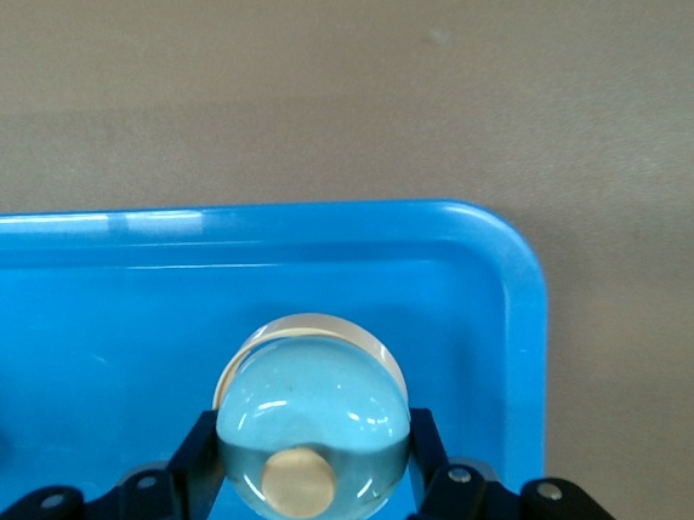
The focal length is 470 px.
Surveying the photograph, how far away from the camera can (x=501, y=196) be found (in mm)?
186

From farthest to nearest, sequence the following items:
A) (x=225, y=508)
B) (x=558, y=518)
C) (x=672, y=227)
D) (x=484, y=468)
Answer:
(x=225, y=508) > (x=672, y=227) > (x=484, y=468) > (x=558, y=518)

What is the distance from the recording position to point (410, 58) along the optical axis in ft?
0.600

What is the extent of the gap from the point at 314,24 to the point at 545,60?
0.090 metres

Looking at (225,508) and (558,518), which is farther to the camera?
(225,508)

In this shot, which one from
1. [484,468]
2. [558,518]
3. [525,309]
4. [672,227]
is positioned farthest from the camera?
[672,227]

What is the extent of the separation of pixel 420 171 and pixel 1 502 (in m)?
0.249

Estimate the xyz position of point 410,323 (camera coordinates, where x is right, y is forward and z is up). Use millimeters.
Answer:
(26, 192, -26)

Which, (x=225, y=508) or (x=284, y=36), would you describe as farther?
(x=225, y=508)

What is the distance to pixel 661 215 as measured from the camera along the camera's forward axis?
0.595 feet

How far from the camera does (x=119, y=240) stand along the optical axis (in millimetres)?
167

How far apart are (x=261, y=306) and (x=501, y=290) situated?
97 millimetres

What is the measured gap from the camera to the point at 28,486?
220 mm

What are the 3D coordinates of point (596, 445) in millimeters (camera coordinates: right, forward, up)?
(104, 194, -77)

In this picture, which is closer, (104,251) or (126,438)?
(104,251)

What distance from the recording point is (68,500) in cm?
10.3

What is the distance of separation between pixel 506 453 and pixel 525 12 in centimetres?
16.4

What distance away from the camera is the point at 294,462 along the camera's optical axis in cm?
11.8

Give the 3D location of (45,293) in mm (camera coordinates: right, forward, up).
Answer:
(-134, 207, -15)

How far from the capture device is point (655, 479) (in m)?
0.194

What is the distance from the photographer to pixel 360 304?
0.193 meters

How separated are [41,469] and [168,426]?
68 mm

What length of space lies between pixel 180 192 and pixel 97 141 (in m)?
0.042
